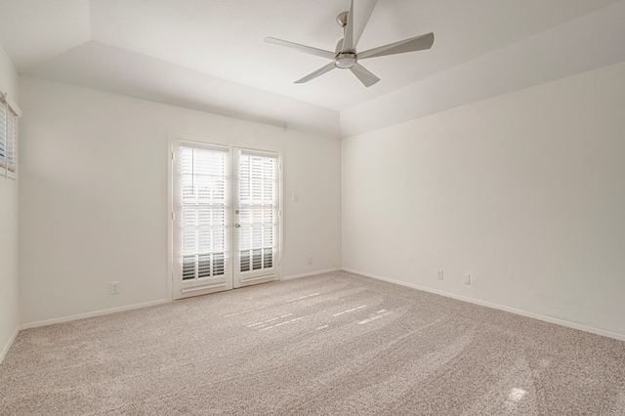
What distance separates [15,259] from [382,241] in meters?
4.47

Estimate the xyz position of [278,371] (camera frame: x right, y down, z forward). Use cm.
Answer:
(-25, 119, 212)

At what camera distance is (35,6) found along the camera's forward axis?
82.4 inches

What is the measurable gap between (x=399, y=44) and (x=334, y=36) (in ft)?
2.39

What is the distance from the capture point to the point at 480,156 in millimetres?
3613

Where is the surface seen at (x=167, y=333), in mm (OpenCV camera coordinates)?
(-1393, 1205, 2791)

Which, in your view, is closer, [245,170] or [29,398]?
[29,398]

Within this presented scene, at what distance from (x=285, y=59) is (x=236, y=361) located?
117 inches

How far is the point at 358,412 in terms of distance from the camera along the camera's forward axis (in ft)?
5.50

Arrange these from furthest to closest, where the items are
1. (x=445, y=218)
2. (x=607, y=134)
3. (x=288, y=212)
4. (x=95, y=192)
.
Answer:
1. (x=288, y=212)
2. (x=445, y=218)
3. (x=95, y=192)
4. (x=607, y=134)

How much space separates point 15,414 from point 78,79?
2.99 meters

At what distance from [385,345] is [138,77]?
147 inches

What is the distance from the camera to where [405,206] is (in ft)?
14.7

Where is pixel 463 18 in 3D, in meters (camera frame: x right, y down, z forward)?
(1.28, -1.61, 2.46)

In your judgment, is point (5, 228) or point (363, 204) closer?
point (5, 228)

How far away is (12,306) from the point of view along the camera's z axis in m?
2.64

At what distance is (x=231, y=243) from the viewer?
4.29 metres

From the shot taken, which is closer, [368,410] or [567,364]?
[368,410]

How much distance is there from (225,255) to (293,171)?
1.78m

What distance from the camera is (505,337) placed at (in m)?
2.67

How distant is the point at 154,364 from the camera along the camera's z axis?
222cm

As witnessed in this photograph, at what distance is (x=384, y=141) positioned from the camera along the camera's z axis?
4773mm

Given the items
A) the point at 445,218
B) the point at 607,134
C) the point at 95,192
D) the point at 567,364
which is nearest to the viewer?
the point at 567,364
